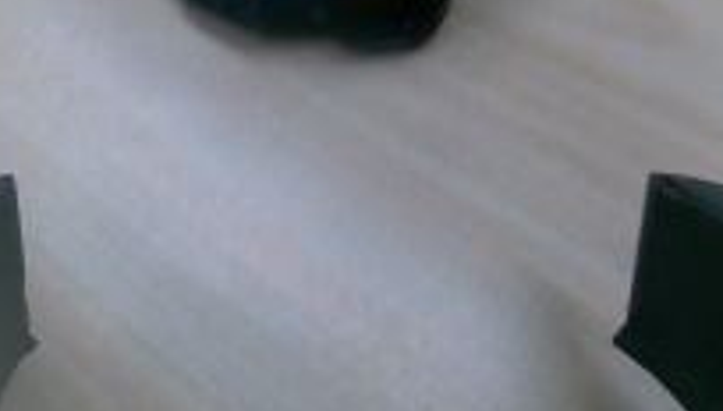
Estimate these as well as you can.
<question>does the spot at pixel (483, 147) exceed 20 cm in distance from the camera
True or false?</question>
<answer>false</answer>
<question>Verify: the spot at pixel (200, 391) has smaller depth from the camera than the spot at pixel (437, 90). True or false?</question>
<answer>true</answer>
<question>From where this photo was taken, how far away is the spot at pixel (398, 40)?</question>
<answer>The range from the camera to the spot at pixel (398, 40) is 13.9 cm.</answer>
<question>If I'm looking through this camera, how far away is the spot at pixel (260, 373)?</question>
<answer>As far as I can tell, the spot at pixel (260, 373) is 11.3 cm from the camera.</answer>
<question>Find the depth of the spot at pixel (349, 115).</question>
<answer>From the lens, the spot at pixel (349, 115) is about 13.2 cm away.</answer>
